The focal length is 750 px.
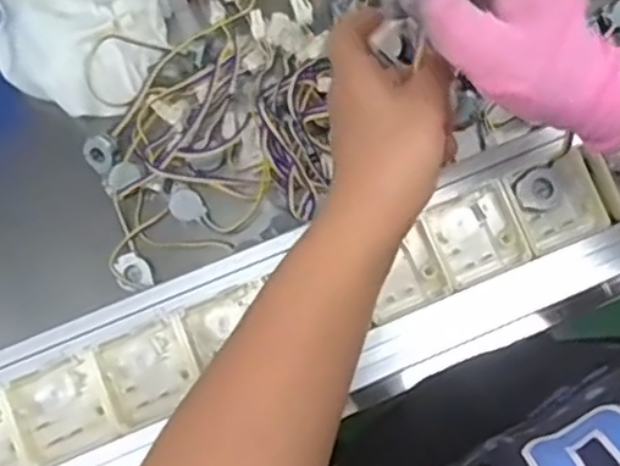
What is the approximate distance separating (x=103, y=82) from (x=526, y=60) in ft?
1.255

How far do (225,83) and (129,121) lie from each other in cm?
7.9

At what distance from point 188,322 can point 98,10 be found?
309 mm

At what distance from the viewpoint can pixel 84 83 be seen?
592 mm

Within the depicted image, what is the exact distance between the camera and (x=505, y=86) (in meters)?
0.319

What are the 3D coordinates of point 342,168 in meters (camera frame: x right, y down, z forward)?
(0.015, -0.030, 0.350)

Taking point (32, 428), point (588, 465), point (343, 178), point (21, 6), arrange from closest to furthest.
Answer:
point (588, 465)
point (343, 178)
point (32, 428)
point (21, 6)

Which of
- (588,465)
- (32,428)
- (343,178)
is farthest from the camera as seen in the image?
(32,428)

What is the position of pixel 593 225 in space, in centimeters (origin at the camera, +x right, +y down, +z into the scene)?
(17.2, -0.5, 44.6)

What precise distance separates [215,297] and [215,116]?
209 mm

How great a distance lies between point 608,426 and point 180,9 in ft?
1.677

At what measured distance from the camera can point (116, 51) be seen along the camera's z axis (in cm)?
60.7

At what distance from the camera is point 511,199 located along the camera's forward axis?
0.442 meters

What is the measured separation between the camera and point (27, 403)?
438mm

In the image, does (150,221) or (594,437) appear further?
(150,221)

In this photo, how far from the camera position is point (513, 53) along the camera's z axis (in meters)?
0.314

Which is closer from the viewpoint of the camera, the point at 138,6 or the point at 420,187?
the point at 420,187

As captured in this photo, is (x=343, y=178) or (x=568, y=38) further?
(x=343, y=178)

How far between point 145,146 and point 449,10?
0.327 metres

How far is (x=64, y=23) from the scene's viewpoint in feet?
1.940

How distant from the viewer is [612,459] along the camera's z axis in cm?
27.0

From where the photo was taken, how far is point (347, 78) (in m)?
0.356

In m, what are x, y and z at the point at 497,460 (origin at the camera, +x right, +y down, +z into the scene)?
(0.073, 0.089, 0.294)
